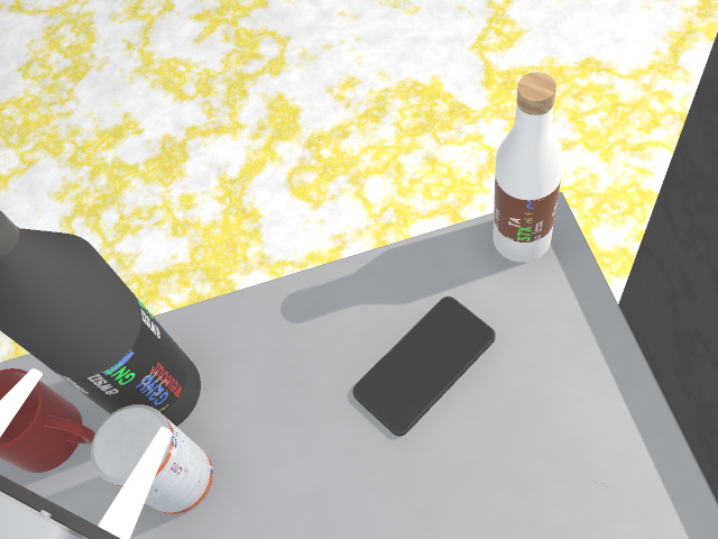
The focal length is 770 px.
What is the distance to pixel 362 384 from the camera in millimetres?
739

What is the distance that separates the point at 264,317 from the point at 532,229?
0.286 meters

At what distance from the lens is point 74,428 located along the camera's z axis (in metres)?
0.696

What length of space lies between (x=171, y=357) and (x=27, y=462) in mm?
171

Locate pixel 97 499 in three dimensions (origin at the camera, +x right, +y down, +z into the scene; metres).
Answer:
(-0.246, 0.216, 0.730)

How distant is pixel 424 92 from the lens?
2.035 m

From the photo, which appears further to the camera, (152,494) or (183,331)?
(183,331)

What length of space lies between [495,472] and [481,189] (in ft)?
4.089

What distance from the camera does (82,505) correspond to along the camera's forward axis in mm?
728

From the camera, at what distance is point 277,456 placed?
2.380 ft

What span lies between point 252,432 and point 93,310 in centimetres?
23.5

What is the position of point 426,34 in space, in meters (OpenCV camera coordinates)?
(0.189, -0.655, 2.135)

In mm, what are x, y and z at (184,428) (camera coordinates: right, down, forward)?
(-169, 154, 752)

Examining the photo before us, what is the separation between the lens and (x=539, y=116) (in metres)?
0.612

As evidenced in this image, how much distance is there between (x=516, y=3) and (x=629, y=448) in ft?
5.682

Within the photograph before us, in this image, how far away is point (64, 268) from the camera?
54.4 centimetres

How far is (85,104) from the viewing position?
85.63 inches

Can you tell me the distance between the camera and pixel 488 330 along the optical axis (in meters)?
0.749

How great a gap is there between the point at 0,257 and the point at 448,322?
41.2 cm
